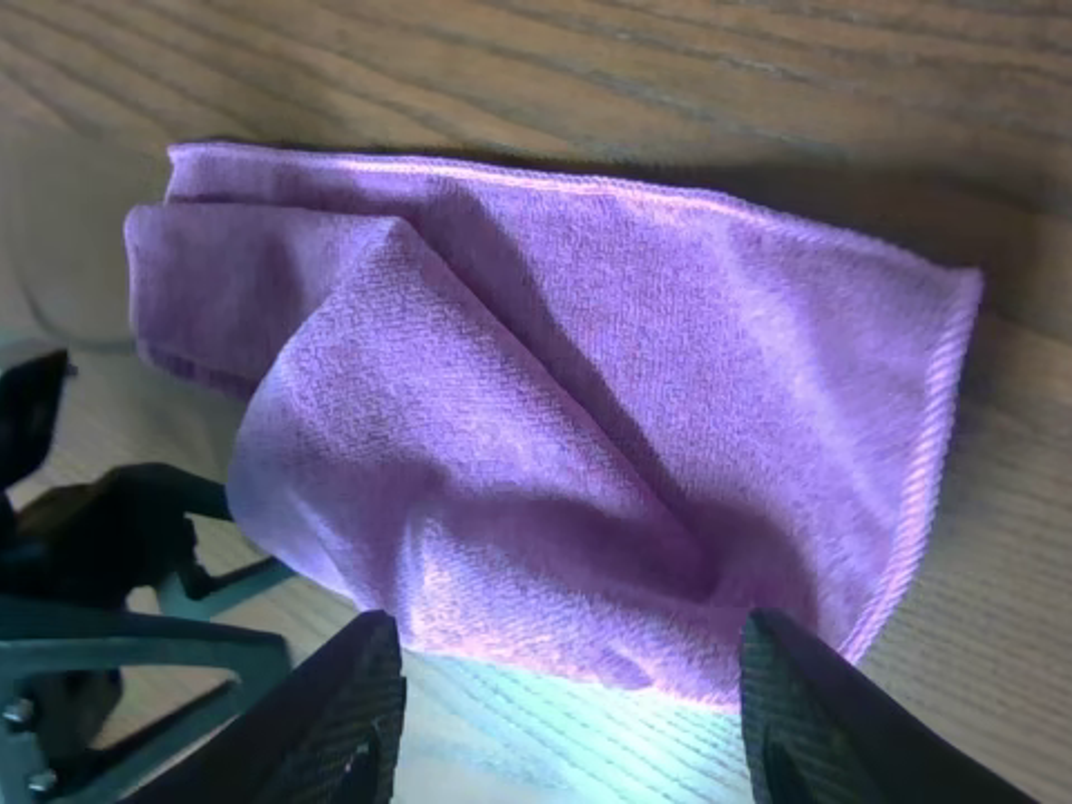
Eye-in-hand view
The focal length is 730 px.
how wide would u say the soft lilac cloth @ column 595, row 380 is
Approximately 14.3 centimeters.
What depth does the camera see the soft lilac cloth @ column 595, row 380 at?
Maybe 22.3 centimeters.
